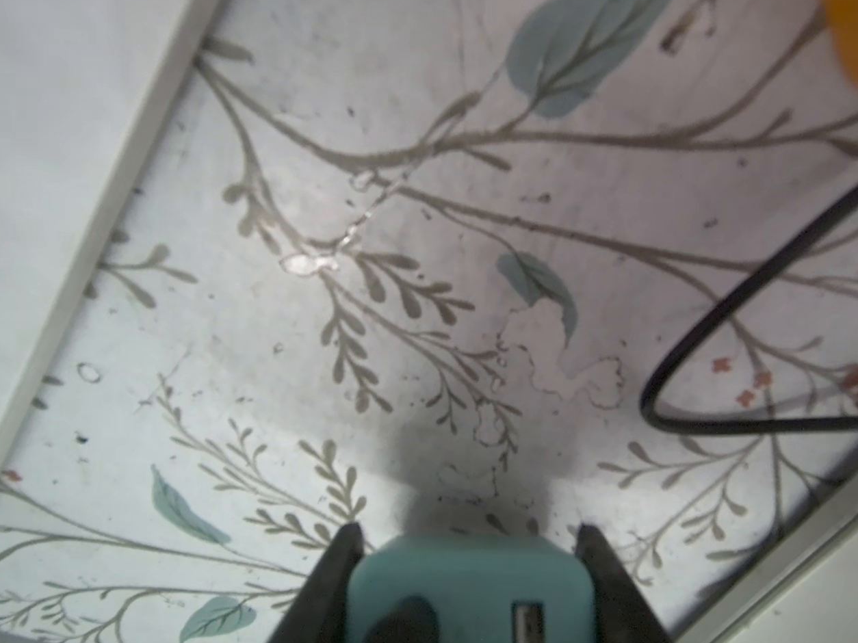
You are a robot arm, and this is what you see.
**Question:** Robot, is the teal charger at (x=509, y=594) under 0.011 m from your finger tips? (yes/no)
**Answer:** no

